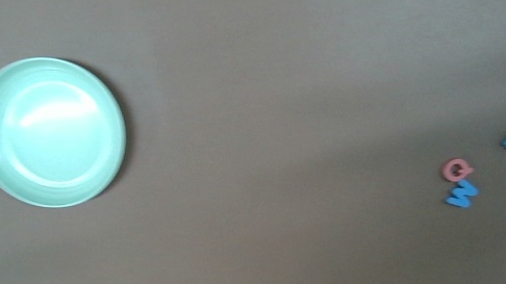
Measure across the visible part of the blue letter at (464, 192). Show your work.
True size ~ 3.6 cm
Edges: (455, 205), (471, 184)
Apparent size = sqrt((471 - 455)**2 + (205 - 184)**2) = 26 px
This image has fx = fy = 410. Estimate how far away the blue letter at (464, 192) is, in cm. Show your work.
Distance from the camera = focal length * true size / apparent size = 410 * 3.6 / 26 = 56.8 cm
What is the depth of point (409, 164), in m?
0.566
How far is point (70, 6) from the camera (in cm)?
52.2
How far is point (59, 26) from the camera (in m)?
0.527
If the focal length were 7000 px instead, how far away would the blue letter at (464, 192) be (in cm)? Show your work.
Distance from the camera = focal length * true size / apparent size = 7000 * 3.6 / 26 = 969.2 cm
